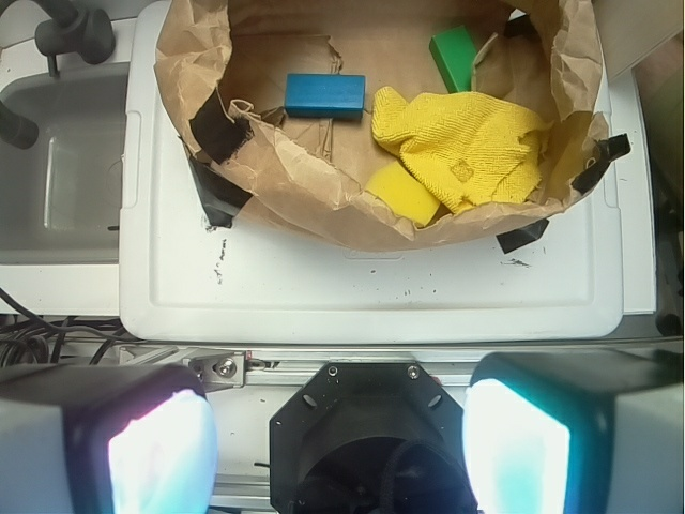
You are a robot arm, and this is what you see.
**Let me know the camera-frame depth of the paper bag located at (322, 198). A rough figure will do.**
about 166 mm

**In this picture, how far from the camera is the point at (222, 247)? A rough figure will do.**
about 283 mm

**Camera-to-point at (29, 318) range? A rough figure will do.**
about 286 mm

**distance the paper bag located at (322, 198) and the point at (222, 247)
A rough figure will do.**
about 144 mm

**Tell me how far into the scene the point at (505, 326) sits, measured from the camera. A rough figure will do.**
about 272 mm

